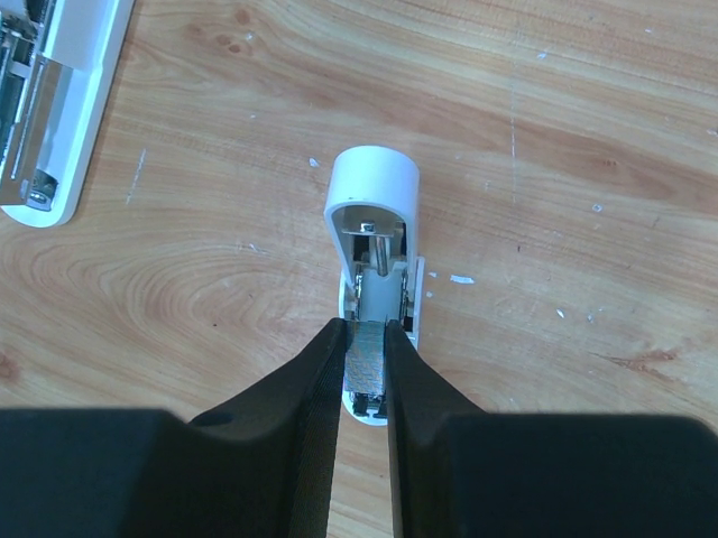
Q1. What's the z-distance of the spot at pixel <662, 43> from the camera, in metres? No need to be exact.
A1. 0.16

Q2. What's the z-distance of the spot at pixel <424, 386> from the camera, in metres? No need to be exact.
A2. 0.09

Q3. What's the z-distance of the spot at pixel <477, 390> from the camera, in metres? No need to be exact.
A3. 0.18

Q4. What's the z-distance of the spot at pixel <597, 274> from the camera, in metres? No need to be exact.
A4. 0.17

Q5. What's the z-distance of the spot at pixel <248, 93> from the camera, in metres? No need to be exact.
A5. 0.18

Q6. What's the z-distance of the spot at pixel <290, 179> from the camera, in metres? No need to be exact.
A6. 0.18

